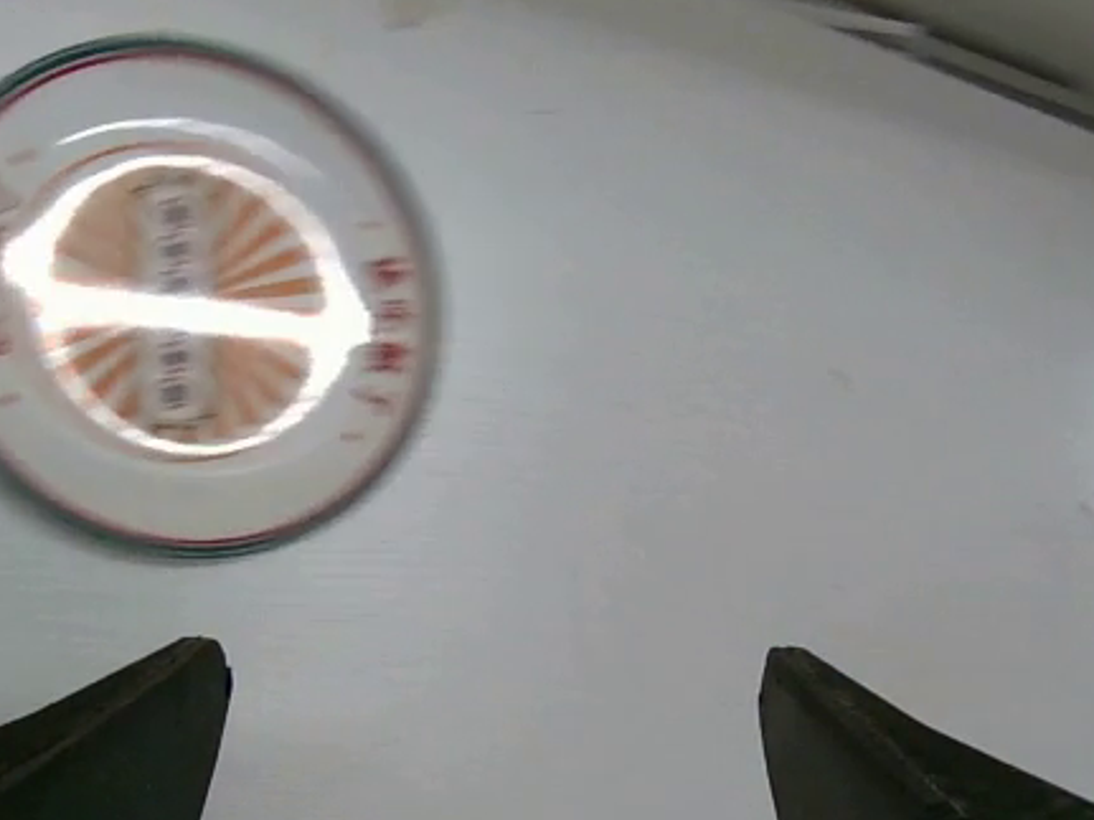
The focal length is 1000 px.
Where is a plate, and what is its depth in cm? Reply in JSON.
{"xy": [173, 272], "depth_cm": 35.9}
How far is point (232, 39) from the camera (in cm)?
36.4
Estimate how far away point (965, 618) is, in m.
0.549
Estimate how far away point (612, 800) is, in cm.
45.4
